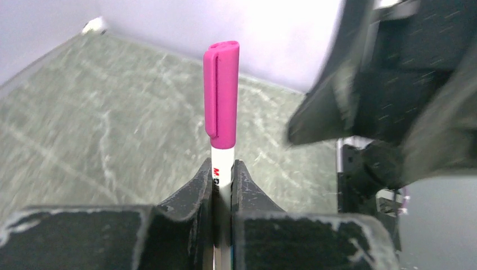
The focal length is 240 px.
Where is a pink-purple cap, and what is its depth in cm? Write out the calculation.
Pixel: (221, 55)
Edges: (217, 148), (221, 42)
Span in the image = sqrt((221 - 217)^2 + (148 - 42)^2) = 106 px
Actual span: about 4.0 cm
Distance = focal length * actual span / span in the image = 240 * 4.0 / 106 = 9.1 cm
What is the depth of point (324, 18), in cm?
55.3
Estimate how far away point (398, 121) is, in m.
0.16
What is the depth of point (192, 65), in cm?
65.1
